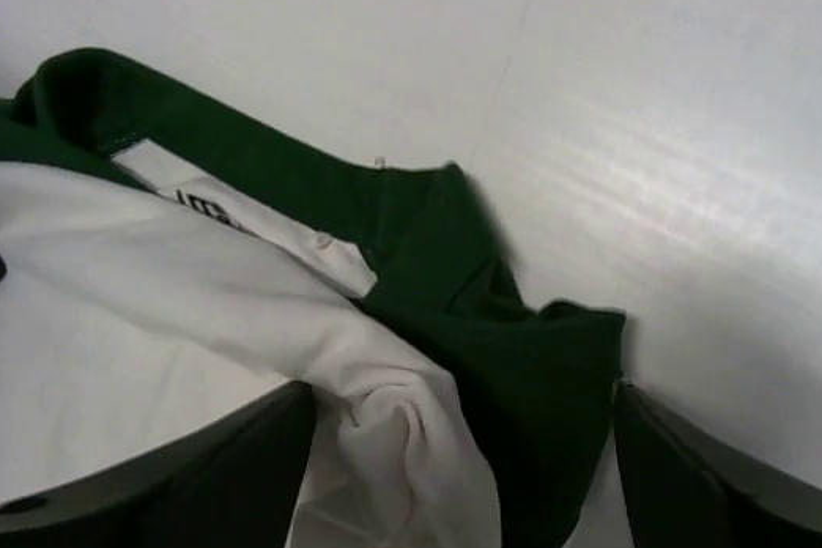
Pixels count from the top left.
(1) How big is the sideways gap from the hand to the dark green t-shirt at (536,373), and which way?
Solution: 1.8 centimeters to the right
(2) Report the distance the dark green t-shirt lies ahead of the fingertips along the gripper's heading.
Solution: about 0.5 centimeters
